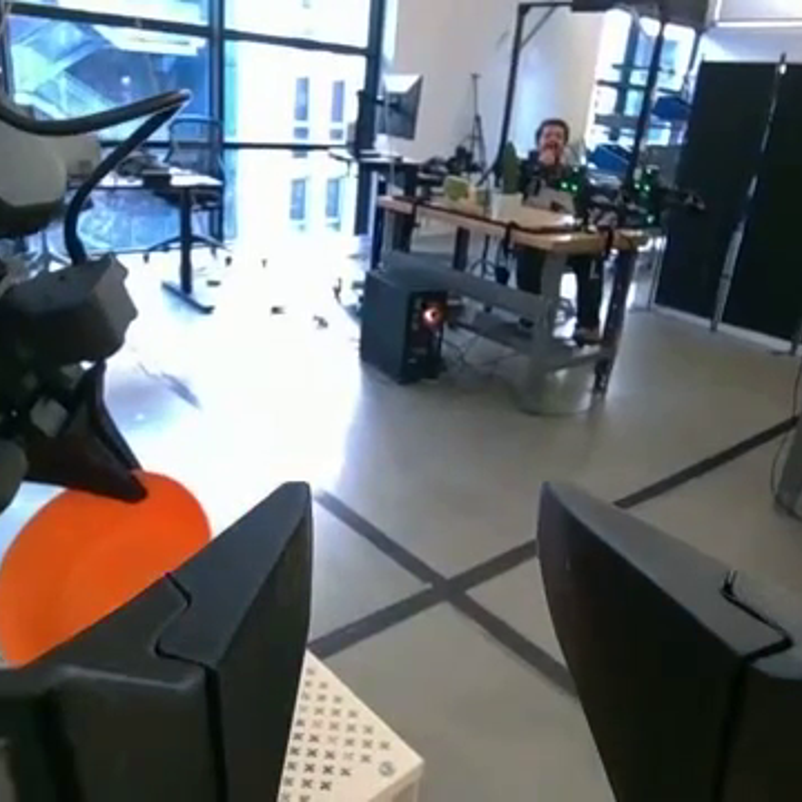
Is a small leftward camera yaw a good way to centre the orange bowl at pixel column 96, row 546? yes
To tow the orange bowl at pixel column 96, row 546 toward the nearer side edge of the picture, do you pull it left? yes
